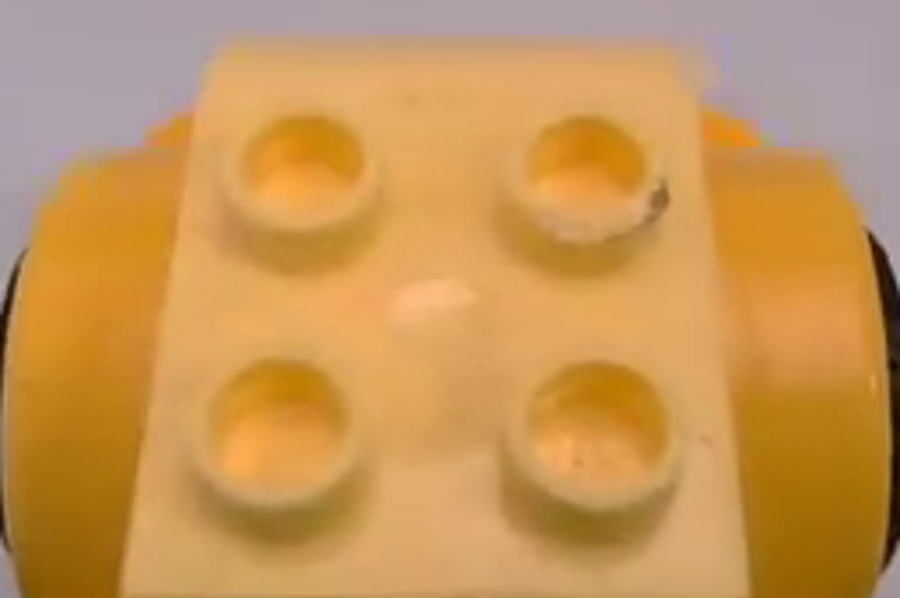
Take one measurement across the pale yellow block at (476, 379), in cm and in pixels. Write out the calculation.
Physical span ≈ 3.1 cm
Edge pixels: (155, 379), (726, 379)
Span in pixels = 726 − 155 = 571 px
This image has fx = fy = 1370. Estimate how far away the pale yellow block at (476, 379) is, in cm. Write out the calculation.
Depth = focal length × physical span ÷ span in pixels = 1370 × 3.1 ÷ 571 = 7.4 cm
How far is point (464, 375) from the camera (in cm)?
7.4
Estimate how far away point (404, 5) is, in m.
0.14
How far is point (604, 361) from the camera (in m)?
0.07
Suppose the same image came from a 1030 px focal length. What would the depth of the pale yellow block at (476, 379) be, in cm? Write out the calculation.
Depth = focal length × physical span ÷ span in pixels = 1030 × 3.1 ÷ 571 = 5.6 cm
